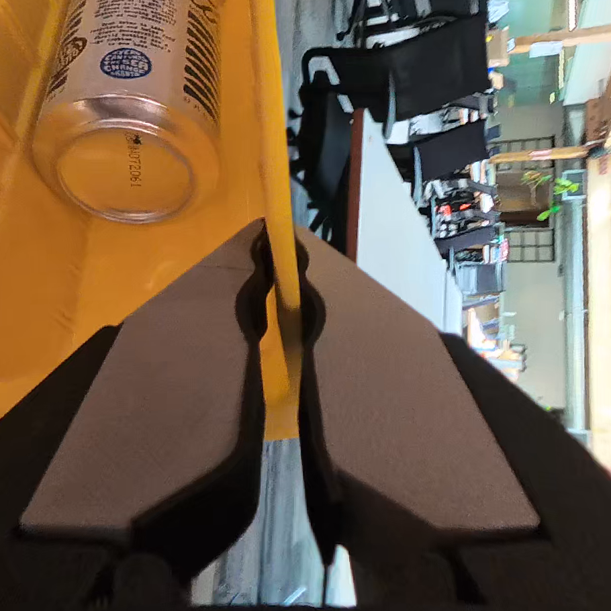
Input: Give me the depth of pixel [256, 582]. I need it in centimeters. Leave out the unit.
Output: 263.5
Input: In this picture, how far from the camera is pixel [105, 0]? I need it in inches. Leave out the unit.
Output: 7.7
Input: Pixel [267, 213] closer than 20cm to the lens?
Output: Yes
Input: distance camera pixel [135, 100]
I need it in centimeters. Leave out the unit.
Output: 17.9
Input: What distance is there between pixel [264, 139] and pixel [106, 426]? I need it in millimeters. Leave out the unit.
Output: 76
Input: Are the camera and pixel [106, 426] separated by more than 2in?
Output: Yes
